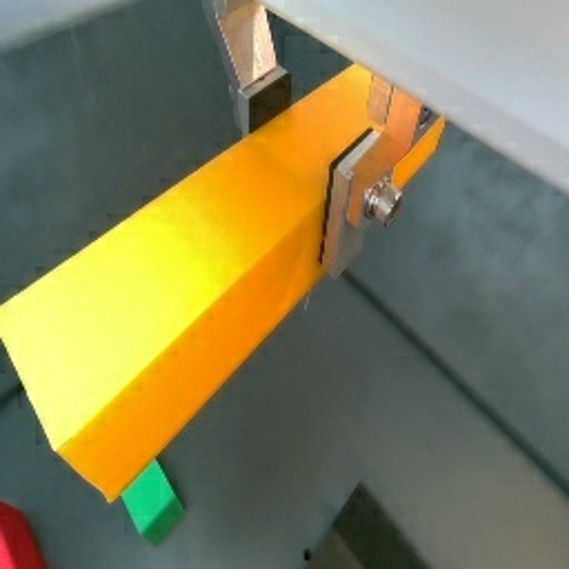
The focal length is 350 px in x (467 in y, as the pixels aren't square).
Between the spot at (70, 318) and the spot at (418, 427), the one lying at greater depth is the spot at (418, 427).
The nearer to the camera, of the spot at (316, 130) and the spot at (185, 58), is the spot at (316, 130).
The picture puts the spot at (74, 221) at a depth of 35.4 centimeters.
The depth of the spot at (472, 234) is 34.3 centimeters.
The spot at (194, 92) sits 41.3 centimeters from the camera.
